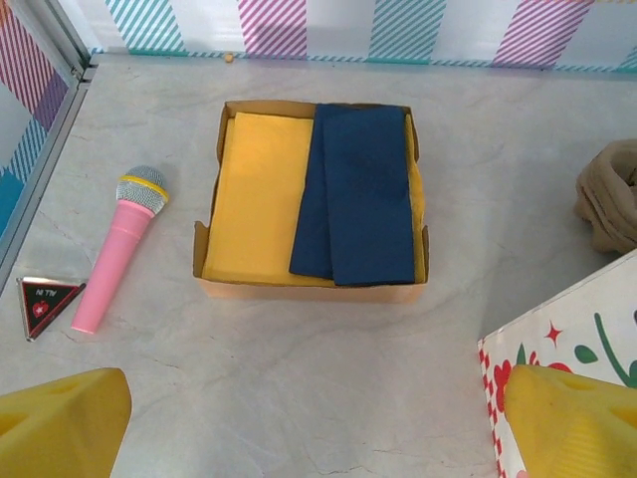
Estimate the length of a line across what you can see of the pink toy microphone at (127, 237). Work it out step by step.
Physical size ~ 16.0 cm
Opposite edges: (100, 321), (151, 167)
Size in the image = sqrt((151 - 100)**2 + (321 - 167)**2) = 162 px
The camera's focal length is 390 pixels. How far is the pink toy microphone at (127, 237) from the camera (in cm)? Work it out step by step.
Depth = focal length * physical size / size in the image = 390 * 16.0 / 162 = 38.5 cm
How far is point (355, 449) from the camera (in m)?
0.332
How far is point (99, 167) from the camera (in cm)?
46.1
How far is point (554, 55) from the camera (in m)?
0.535
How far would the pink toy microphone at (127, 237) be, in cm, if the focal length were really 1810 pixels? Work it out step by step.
Depth = focal length * physical size / size in the image = 1810 * 16.0 / 162 = 178.8 cm
